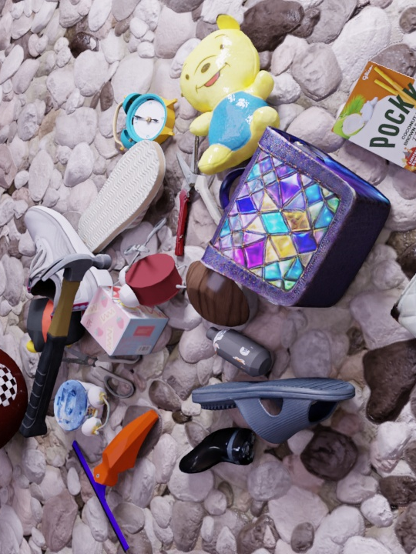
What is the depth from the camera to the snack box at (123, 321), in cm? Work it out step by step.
Edge pixels: (88, 305), (155, 345)
Actual span across the view: about 13.0 cm
Apparent span = sqrt((155 - 88)^2 + (345 - 305)^2) = 78 px
Focal length: about 710 px
Distance = focal length * actual span / apparent span = 710 * 13.0 / 78 = 118.3 cm
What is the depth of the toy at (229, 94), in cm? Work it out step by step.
Edge pixels: (217, 18), (247, 160)
Actual span across the view: about 21.9 cm
Apparent span = sqrt((247 - 217)^2 + (160 - 18)^2) = 145 px
Distance = focal length * actual span / apparent span = 710 * 21.9 / 145 = 107.2 cm
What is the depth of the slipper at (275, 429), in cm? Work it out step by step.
Edge pixels: (192, 401), (354, 391)
Actual span across the view: about 22.4 cm
Apparent span = sqrt((354 - 192)^2 + (401 - 391)^2) = 162 px
Distance = focal length * actual span / apparent span = 710 * 22.4 / 162 = 98.2 cm
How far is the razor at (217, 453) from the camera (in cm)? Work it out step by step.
Edge pixels: (180, 460), (254, 447)
Actual span across the view: about 11.2 cm
Apparent span = sqrt((254 - 180)^2 + (460 - 447)^2) = 75 px
Distance = focal length * actual span / apparent span = 710 * 11.2 / 75 = 106.0 cm
